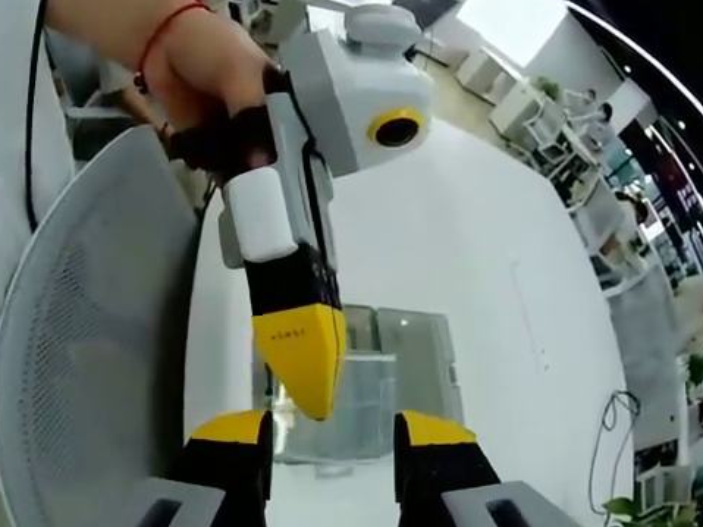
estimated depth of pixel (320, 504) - 246 millimeters
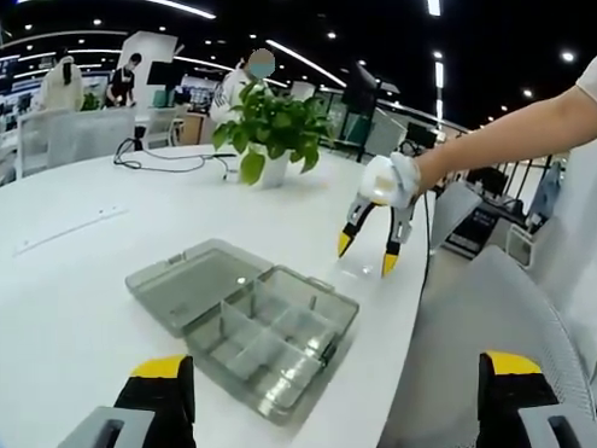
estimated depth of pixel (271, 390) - 194 millimeters
